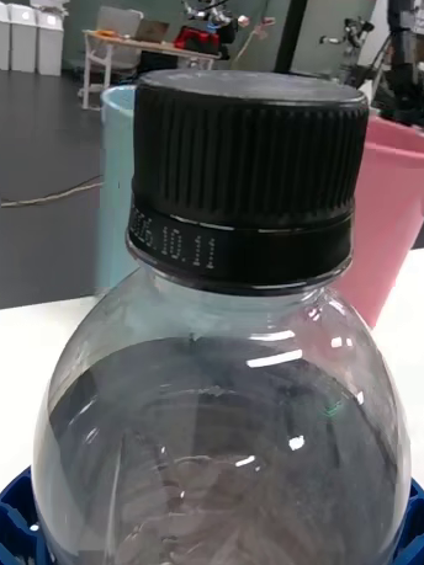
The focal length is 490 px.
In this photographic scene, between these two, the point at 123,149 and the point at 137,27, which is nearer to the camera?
the point at 123,149

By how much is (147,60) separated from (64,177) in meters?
3.242

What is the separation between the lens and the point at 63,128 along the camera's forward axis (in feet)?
13.743

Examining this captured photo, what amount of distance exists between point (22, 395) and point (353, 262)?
0.986 ft

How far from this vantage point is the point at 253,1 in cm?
692.2

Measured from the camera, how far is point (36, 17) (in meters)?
5.542

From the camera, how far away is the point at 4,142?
3.595 metres

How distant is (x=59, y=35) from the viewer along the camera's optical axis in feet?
18.727

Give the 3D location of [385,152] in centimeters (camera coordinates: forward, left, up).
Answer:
(38.1, -13.7, 10.3)

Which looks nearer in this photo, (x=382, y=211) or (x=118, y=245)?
(x=118, y=245)

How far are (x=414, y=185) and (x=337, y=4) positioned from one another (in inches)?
323.72

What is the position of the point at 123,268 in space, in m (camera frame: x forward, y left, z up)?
(0.373, 0.068, 0.010)

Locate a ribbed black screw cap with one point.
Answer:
(249,182)

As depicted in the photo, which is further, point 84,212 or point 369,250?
point 84,212

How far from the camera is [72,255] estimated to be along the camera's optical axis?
229.3 centimetres

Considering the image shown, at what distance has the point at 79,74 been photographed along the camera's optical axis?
619.9 cm

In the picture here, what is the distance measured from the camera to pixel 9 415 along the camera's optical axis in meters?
0.362

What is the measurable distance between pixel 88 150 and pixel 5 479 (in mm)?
3742
